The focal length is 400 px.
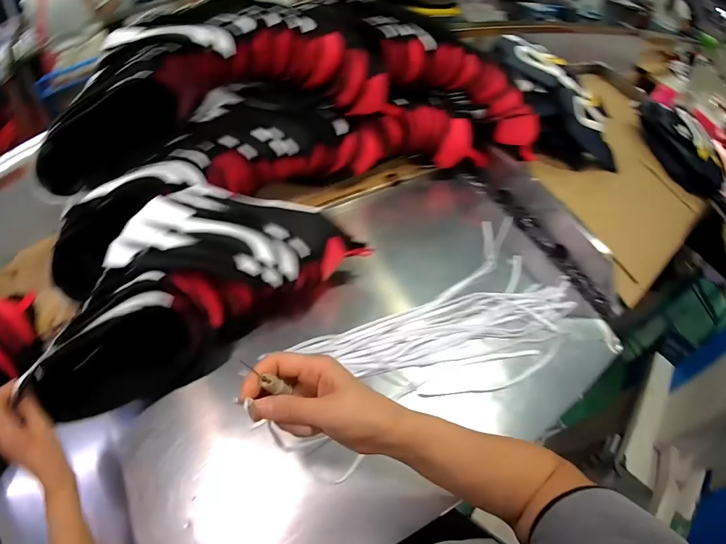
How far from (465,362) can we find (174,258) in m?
0.40

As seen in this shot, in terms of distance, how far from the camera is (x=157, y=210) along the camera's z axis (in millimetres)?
443

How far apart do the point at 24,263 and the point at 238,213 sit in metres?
0.48

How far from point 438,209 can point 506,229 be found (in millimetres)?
170

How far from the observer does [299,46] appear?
0.54m

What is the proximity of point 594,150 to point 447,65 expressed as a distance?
0.41 meters

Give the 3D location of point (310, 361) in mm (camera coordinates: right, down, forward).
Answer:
(-39, 68, 297)

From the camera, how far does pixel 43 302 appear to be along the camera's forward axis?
1.617ft

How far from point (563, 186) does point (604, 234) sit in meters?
0.14

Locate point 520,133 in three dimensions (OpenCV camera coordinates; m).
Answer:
(0.317, -0.268, 0.719)

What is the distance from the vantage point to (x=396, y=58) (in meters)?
0.62

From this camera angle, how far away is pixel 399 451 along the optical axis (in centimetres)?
29.9

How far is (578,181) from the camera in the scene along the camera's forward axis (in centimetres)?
80.6

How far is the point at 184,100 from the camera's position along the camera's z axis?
52.3 centimetres

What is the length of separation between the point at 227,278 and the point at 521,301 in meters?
0.44

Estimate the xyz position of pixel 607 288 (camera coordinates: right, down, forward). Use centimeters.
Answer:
(42.1, 2.4, 59.6)

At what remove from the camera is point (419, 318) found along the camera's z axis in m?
0.57

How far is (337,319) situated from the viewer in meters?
0.65
